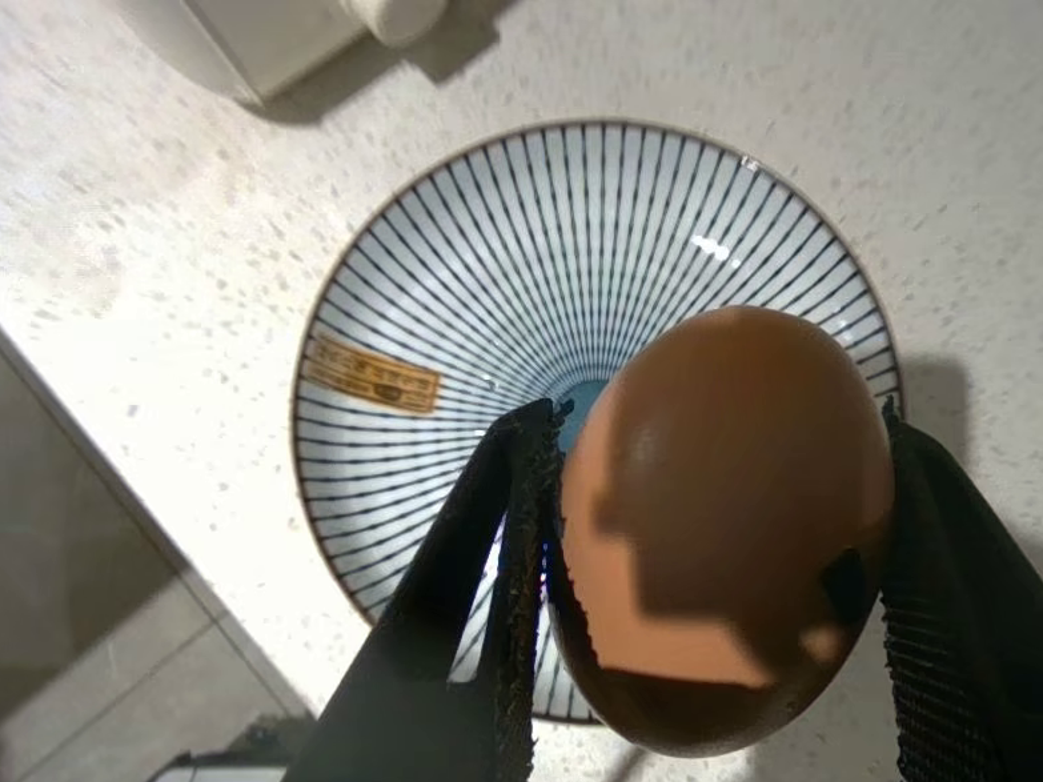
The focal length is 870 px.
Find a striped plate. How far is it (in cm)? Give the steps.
Pixel: (589, 231)
Endpoints: (295, 438), (818, 214)
Size in pixels = √((818 - 295)² + (438 - 214)²) = 569 px
Real size ≈ 17.1 cm
Distance = focal length · real size / size in pixels = 870 · 17.1 / 569 = 26.1 cm
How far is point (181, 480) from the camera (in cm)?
28.1
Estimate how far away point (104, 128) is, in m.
0.291
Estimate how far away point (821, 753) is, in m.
0.277
